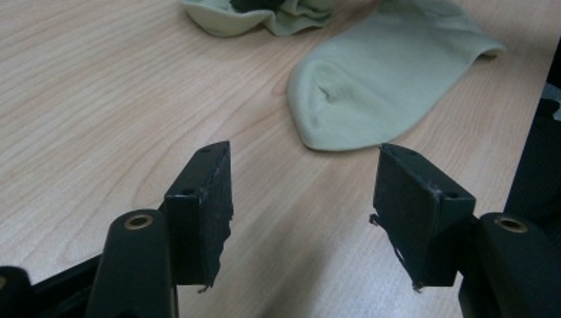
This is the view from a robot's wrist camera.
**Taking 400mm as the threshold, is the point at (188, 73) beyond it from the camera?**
no

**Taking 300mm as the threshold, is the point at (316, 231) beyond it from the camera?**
no

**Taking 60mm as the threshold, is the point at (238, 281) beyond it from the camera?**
yes

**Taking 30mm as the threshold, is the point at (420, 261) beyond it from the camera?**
yes

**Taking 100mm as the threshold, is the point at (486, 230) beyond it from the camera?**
no

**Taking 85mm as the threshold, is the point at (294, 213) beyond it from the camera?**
yes

